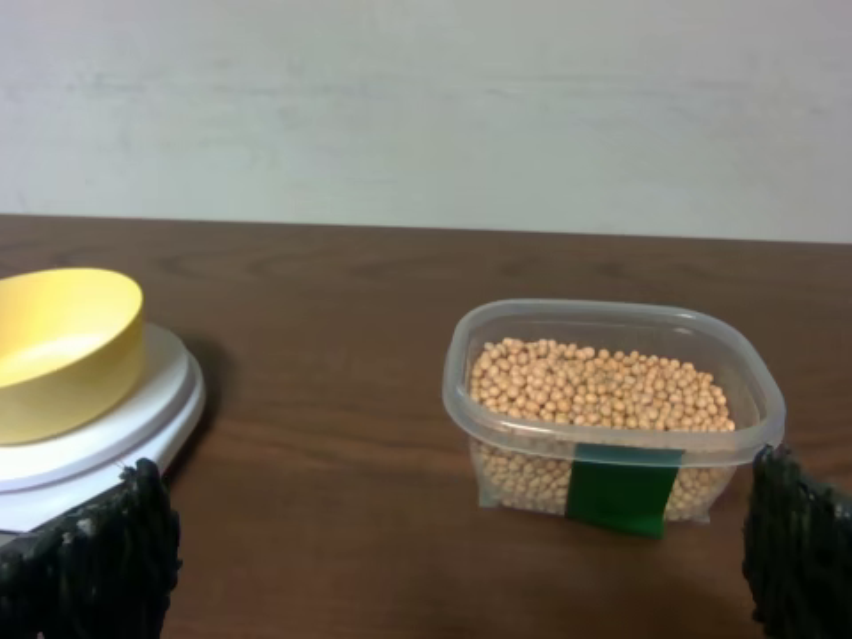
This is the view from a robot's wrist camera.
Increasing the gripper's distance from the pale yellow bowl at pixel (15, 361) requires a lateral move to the right.
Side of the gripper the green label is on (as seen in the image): right
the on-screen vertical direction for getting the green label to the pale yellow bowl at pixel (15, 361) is up
